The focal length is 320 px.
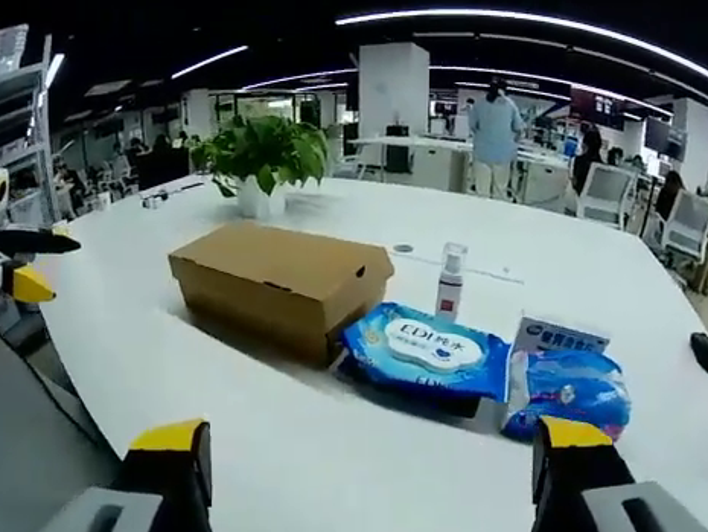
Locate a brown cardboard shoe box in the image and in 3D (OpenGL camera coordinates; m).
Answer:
[280,282], at (-0.081, -0.018, -0.351)

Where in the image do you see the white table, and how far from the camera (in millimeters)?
(338, 473), 234 millimeters

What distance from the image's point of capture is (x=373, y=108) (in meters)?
5.382

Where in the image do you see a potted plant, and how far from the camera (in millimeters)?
(259, 160), 757 millimeters

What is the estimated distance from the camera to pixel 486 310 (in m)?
0.450

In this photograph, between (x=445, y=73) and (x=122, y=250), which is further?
(x=445, y=73)

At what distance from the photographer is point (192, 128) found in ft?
18.649

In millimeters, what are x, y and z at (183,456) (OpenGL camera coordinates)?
(-52, -56, -74)

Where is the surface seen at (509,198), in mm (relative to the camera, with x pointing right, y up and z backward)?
(1485, 665, -2793)

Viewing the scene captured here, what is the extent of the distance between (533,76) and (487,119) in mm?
4035

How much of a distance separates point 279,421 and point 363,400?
0.089 metres

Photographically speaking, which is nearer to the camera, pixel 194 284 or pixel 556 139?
pixel 194 284

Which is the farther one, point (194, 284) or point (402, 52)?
point (402, 52)

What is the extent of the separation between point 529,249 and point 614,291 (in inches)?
8.94

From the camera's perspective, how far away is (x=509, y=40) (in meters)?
3.783

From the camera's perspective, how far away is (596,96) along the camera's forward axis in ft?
6.788

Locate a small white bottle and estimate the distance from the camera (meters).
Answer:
(451, 282), 0.359 meters

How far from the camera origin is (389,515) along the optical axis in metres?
0.195

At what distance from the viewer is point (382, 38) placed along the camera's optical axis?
4.711 metres

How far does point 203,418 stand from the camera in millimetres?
282

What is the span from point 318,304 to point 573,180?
2.724 m
